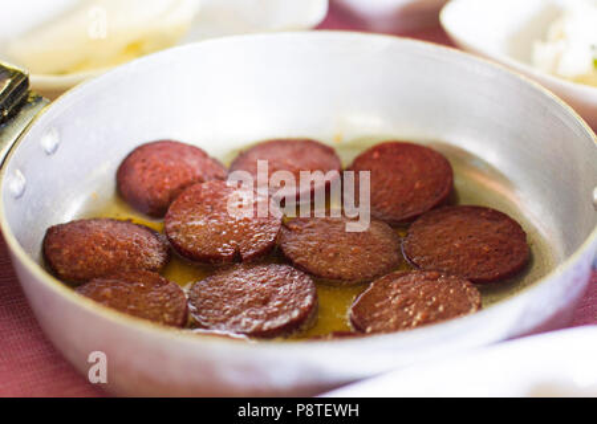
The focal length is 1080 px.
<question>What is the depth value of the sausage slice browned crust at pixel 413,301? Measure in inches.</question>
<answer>13.3in</answer>
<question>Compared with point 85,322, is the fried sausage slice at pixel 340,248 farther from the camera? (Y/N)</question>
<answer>Y</answer>
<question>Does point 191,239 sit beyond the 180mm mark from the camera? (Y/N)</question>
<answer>Y</answer>
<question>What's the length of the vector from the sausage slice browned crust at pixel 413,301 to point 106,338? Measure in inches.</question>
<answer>3.9in</answer>
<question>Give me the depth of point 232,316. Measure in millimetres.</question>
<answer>335mm</answer>
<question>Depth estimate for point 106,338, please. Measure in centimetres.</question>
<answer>29.2cm</answer>
